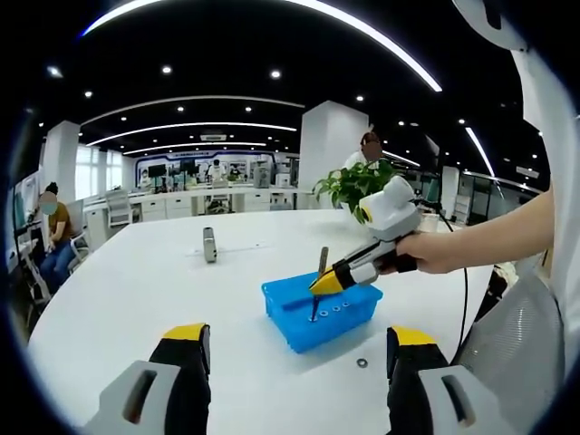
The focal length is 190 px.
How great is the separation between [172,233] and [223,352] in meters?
0.65

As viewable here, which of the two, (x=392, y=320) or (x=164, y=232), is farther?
(x=164, y=232)

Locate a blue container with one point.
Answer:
[299,328]

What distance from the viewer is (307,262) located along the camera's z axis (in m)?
0.51

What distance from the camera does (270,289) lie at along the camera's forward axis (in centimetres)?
29.7

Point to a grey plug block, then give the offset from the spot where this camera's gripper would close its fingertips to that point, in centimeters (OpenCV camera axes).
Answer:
(210, 245), offset (-23.3, -3.1, 33.4)

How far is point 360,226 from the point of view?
809 millimetres

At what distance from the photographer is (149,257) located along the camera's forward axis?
0.44m

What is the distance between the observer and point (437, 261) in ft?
0.65

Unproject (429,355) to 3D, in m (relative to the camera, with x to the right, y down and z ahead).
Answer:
(0.060, 0.056, 0.061)

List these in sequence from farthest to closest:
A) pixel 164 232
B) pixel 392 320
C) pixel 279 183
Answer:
pixel 279 183 > pixel 164 232 > pixel 392 320

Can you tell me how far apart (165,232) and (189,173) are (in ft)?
15.86

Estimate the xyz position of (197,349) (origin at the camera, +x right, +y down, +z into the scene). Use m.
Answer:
(-0.050, 0.055, 0.070)

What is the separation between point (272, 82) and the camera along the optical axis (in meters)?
2.42

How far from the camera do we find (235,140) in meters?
4.76

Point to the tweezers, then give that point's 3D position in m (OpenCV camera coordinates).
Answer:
(323, 260), at (0.033, 0.037, 0.268)

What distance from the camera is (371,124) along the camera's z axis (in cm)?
321.5

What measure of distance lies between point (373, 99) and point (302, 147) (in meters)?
1.70

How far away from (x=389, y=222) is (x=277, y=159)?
5.40 metres

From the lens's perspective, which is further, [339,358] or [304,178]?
[304,178]
